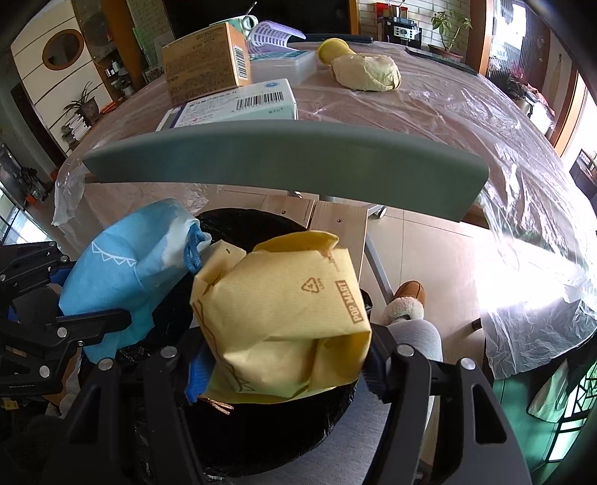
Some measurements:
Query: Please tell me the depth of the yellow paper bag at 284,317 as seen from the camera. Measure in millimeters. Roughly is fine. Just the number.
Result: 68
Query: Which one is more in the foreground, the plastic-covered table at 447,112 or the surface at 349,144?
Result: surface at 349,144
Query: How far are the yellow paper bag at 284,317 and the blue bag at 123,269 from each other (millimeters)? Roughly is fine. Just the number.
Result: 95
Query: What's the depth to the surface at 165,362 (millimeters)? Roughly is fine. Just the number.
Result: 62
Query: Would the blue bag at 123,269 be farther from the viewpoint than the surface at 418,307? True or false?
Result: False
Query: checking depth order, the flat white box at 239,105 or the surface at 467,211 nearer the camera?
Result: surface at 467,211
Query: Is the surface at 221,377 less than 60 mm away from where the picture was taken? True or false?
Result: False
